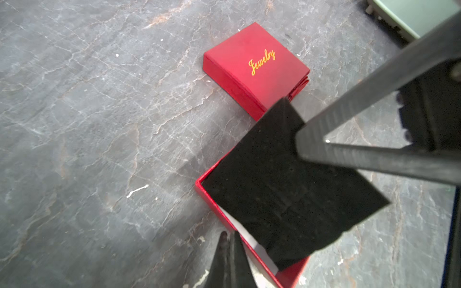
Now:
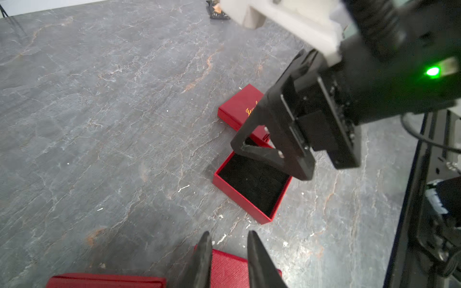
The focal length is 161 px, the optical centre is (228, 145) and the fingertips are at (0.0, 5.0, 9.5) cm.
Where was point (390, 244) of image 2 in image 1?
[440, 270]
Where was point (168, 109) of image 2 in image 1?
[119, 53]
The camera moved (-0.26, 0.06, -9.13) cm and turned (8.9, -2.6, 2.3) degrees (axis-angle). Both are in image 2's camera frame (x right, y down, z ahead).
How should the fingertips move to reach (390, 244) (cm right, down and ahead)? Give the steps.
Same point in image 1: (440, 270)
Lens distortion: small
Without the rotation = (440, 270) rotated by (-8.9, 2.6, -2.3) degrees = (504, 316)
Parallax in x = 504 − 390 = 114 px
Pixels from centre = 504 − 228 = 276 px
Depth = (focal length × move right − pixels from centre × move ahead) / parallax = (161 × (-0.26) − 276 × (-9.13)) / 114 = (-41.86 − (-2519.88)) / 114 = 2478.02 / 114 = 21.7 cm
Right of the camera ≈ 21.8 cm
Down from the camera ≈ 12.5 cm
From the fingertips = (right, down, depth) − fingertips = (21.8, 12.5, 21.7) − (0.0, 5.0, 9.5) = (21.8, 7.5, 12.2) cm
Between the fingers? no
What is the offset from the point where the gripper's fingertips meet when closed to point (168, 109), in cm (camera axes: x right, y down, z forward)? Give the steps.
Same point in image 1: (119, 53)
Lens distortion: small
Without the rotation = (119, 53) rotated by (-8.9, 2.6, -2.3) degrees = (133, 89)
Parallax in x = 133 − 168 = -35 px
Pixels from centre = 133 − 228 = -95 px
Depth = (focal length × move right − pixels from centre × move ahead) / parallax = (161 × (-0.26) − (-95) × (-9.13)) / (-35) = (-41.86 − 867.35) / (-35) = -909.21 / (-35) = 26.0 cm
Right of the camera ≈ -9.7 cm
Down from the camera ≈ -5.4 cm
From the fingertips = (right, down, depth) − fingertips = (-9.7, -5.4, 26.0) − (0.0, 5.0, 9.5) = (-9.7, -10.4, 16.5) cm
Between the fingers? no
